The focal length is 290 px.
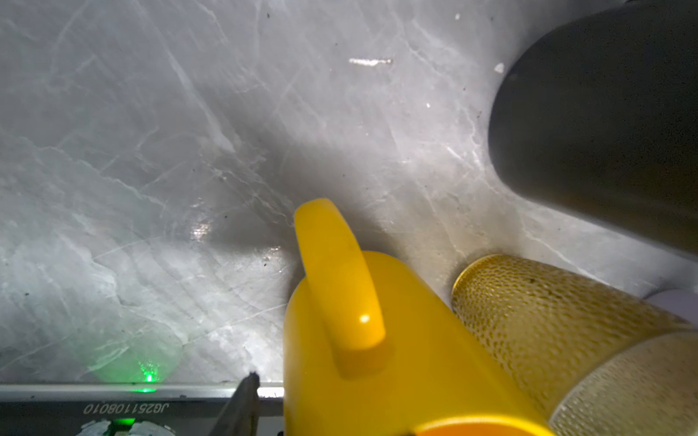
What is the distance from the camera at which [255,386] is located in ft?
0.291

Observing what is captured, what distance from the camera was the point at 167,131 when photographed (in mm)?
122

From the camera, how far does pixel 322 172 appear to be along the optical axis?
144 mm

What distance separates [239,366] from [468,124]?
177 mm

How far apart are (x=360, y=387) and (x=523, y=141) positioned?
0.394ft

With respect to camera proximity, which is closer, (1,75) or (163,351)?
(1,75)

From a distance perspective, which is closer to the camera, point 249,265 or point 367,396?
point 367,396

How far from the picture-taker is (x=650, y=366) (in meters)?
0.109

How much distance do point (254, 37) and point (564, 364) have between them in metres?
0.163

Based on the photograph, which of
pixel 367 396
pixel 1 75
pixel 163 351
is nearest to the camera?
pixel 367 396

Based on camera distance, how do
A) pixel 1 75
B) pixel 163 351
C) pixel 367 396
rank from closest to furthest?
pixel 367 396 < pixel 1 75 < pixel 163 351

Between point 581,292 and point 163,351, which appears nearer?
point 581,292

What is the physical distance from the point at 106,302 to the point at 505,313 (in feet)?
0.641

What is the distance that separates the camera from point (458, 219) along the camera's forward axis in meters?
0.170

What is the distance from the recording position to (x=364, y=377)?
0.078m

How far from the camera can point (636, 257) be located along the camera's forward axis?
20.7cm

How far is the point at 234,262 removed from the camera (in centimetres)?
14.7

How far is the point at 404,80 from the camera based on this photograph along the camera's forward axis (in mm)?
140

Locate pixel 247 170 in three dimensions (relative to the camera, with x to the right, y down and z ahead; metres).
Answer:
(-0.049, -0.021, 0.135)

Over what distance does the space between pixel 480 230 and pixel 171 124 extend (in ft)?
0.546

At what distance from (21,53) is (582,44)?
0.709 ft

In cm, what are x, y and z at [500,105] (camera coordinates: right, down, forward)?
(7.0, -5.0, 15.0)

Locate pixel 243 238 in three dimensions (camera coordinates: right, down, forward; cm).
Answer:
(-5.5, 1.0, 14.4)
